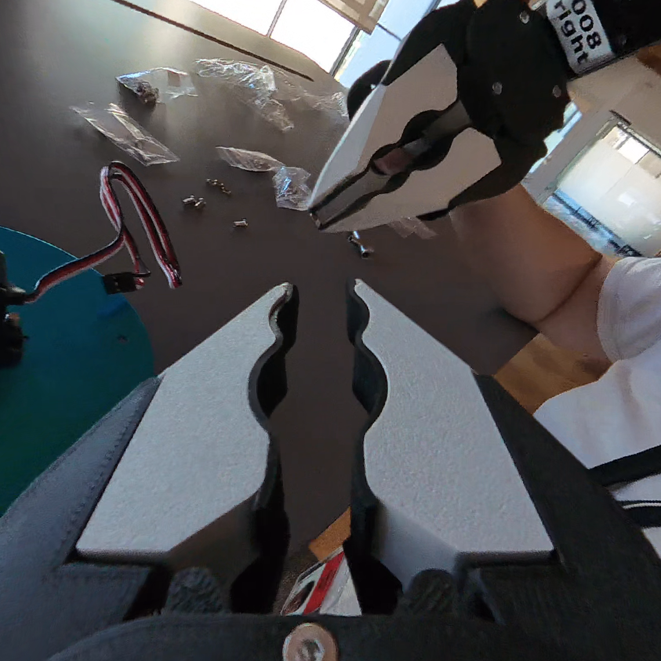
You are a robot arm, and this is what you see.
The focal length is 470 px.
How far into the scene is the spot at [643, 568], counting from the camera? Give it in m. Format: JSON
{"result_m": 0.062}
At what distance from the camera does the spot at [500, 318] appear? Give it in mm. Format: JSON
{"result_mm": 477}
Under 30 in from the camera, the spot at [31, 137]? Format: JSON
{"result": true}
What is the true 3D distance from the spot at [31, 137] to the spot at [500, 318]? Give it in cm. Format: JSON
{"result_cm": 41.6}
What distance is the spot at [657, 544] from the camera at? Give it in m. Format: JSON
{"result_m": 0.203}
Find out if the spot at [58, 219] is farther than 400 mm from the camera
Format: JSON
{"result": false}
